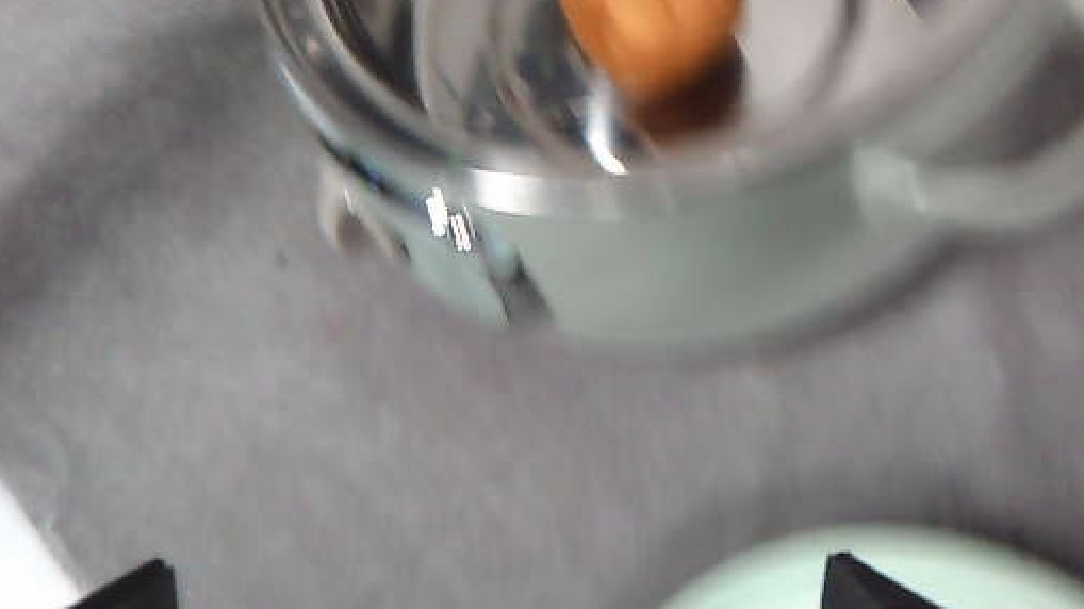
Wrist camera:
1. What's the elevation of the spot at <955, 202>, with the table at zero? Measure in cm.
11.6
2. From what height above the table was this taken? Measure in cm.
34.6
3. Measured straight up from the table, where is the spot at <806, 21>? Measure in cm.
2.5
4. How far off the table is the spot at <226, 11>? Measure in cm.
0.0
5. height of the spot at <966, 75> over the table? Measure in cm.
12.8
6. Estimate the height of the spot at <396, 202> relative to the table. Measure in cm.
11.6
